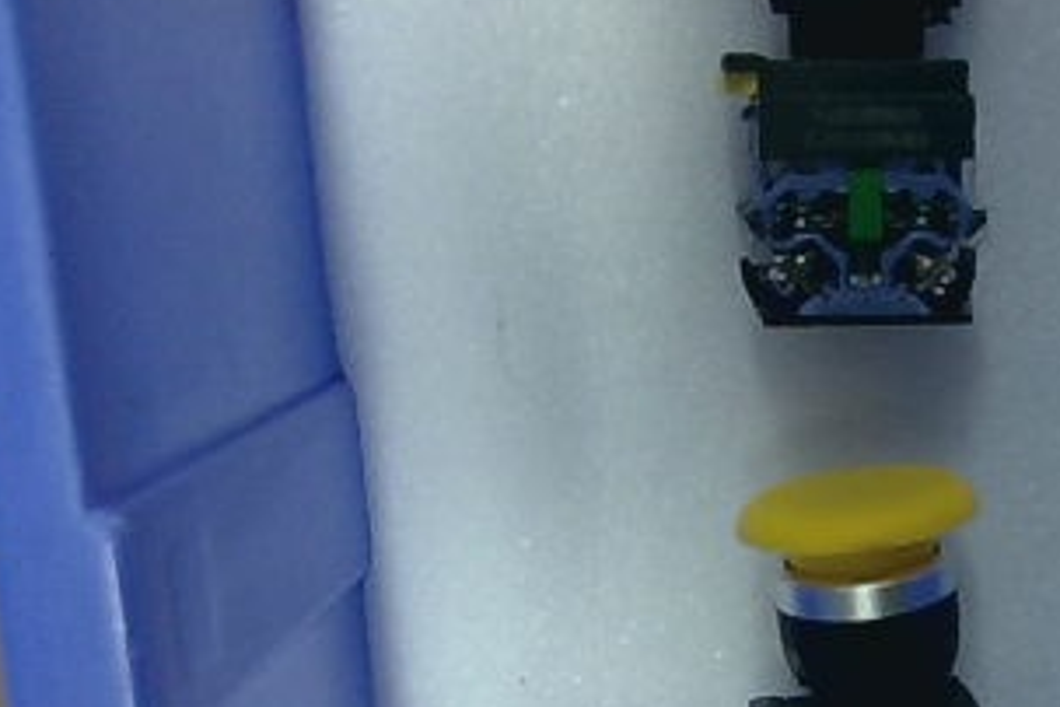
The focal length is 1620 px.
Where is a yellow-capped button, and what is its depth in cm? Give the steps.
Position in the image: (869, 519)
Opposite edges: (739, 523), (963, 523)
Span in the image = 963 - 739 = 224 px
Physical span ≈ 3.5 cm
Depth = focal length * physical span / span in the image = 1620 * 3.5 / 224 = 25.3 cm
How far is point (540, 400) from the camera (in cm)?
27.5
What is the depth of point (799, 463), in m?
0.278
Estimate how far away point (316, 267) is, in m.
0.264
